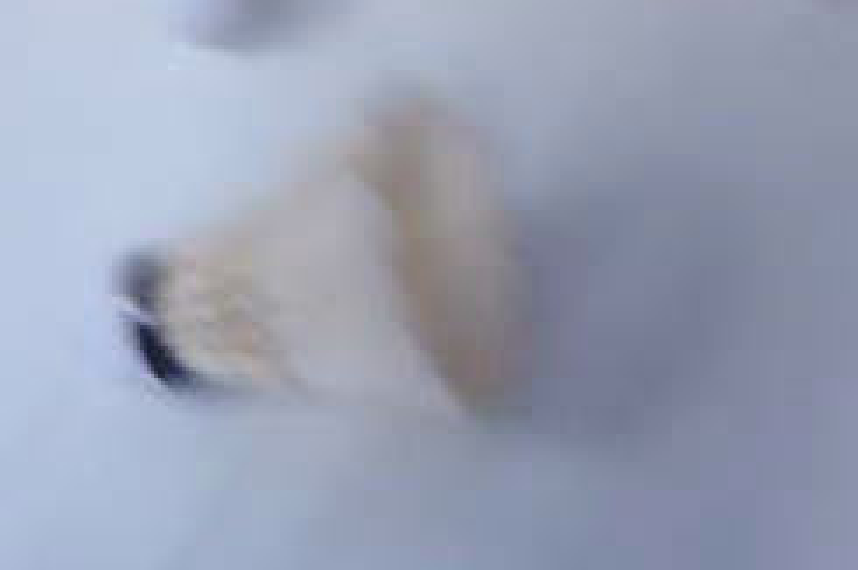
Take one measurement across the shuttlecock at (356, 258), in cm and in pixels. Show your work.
Physical size: about 8.3 cm
Opposite edges: (131, 258), (513, 258)
Size in pixels = 513 - 131 = 382 px
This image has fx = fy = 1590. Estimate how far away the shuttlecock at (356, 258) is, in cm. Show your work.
Depth = focal length * physical size / size in pixels = 1590 * 8.3 / 382 = 34.5 cm
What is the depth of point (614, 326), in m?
0.314
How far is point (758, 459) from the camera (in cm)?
29.4
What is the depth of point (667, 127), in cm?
33.4
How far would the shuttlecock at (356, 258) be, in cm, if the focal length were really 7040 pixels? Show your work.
Depth = focal length * physical size / size in pixels = 7040 * 8.3 / 382 = 153.0 cm
